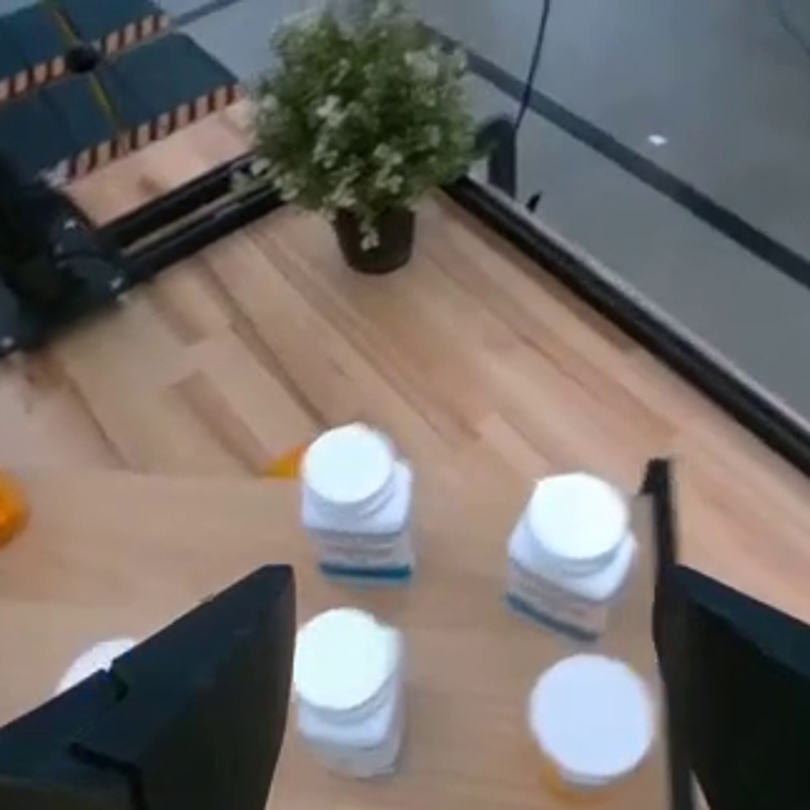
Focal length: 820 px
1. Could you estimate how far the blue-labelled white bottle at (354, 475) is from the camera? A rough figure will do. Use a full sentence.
Measured from the camera, the blue-labelled white bottle at (354, 475) is 35 centimeters away.
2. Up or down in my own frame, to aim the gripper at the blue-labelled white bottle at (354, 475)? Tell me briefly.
Shift down.
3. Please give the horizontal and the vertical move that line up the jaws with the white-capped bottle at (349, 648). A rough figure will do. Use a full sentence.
Pointing the fingers straight at the white-capped bottle at (349, 648) calls for a shift of 3 centimeters left and 12 centimeters down.
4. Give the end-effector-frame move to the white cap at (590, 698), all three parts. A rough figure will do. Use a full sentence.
The gripper-frame move from the fingertips to the white cap at (590, 698) is 6 centimeters right, 13 centimeters down and 15 centimeters forward.
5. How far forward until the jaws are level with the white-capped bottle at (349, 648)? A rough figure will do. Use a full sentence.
Along where the gripper points, the separation between its tips and the white-capped bottle at (349, 648) is 16 centimeters.
